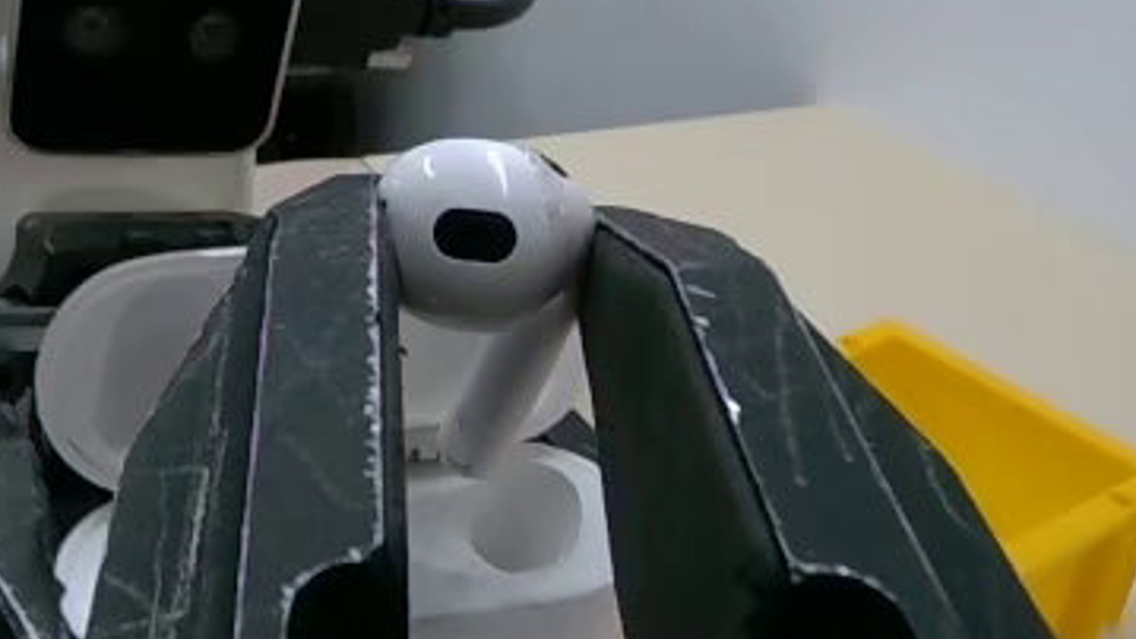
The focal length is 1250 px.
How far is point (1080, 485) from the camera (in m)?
0.42
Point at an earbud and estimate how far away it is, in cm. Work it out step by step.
Location: (482, 235)
Endpoints: (420, 316), (577, 280)
Apparent span = √((577 - 420)² + (316 - 280)²) = 161 px
Actual span ≈ 1.3 cm
Depth = focal length · actual span / apparent span = 1250 · 1.3 / 161 = 10.1 cm
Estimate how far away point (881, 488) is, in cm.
6.4
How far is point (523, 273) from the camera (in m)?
0.10
